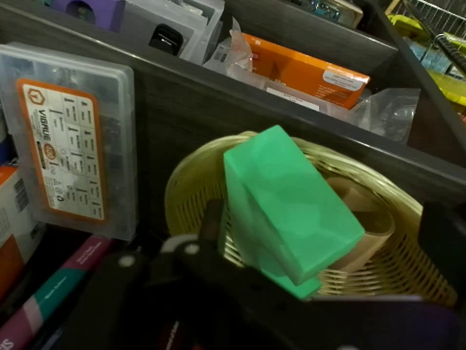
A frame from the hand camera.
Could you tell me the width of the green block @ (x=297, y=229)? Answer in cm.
The green block @ (x=297, y=229): about 7.7 centimetres.
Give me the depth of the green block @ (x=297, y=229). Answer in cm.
The depth is 16.9 centimetres.
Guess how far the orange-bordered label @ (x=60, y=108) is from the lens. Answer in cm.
The depth is 27.2 centimetres.
